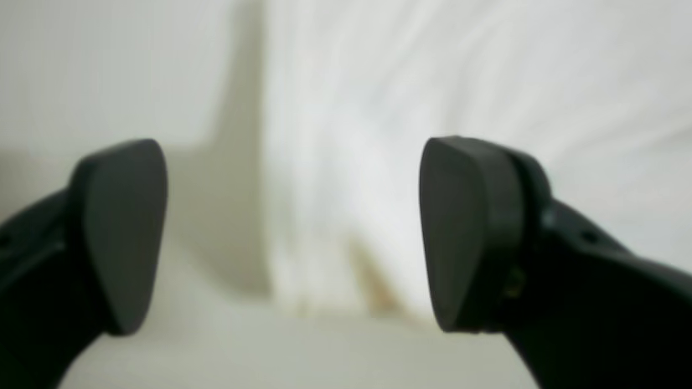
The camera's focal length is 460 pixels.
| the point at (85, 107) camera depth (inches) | 8.7 |
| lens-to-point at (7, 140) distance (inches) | 9.1 |
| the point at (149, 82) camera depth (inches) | 8.4 |
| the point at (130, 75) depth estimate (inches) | 8.5 |
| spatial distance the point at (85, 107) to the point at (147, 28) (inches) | 2.1 |
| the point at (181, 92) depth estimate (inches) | 8.3 |
